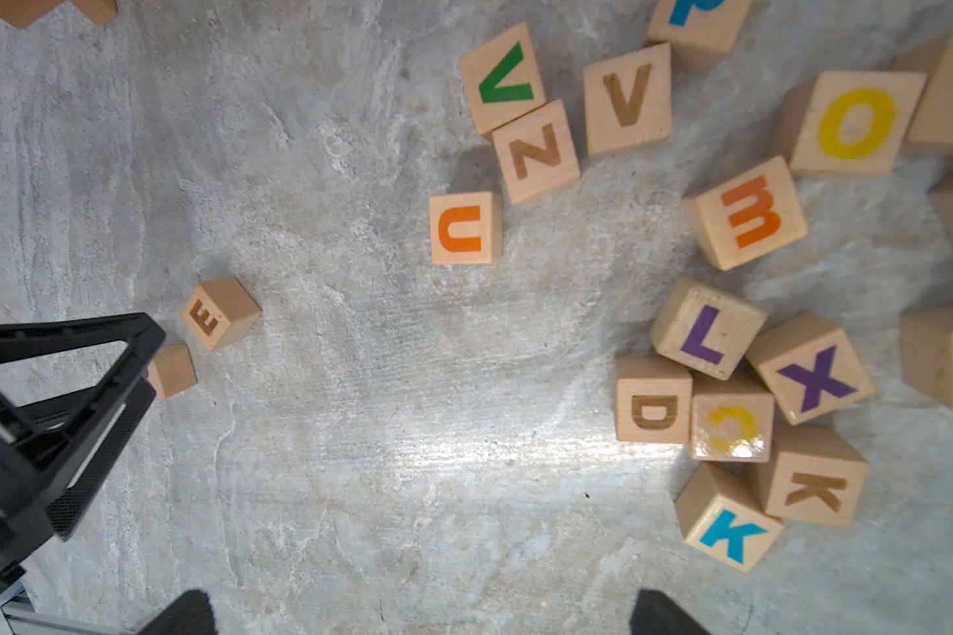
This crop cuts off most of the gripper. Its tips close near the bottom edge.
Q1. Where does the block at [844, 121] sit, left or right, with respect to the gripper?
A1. right

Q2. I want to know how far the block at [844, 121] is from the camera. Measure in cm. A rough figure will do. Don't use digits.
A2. fifteen centimetres

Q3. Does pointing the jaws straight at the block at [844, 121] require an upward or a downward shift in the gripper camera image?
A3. up

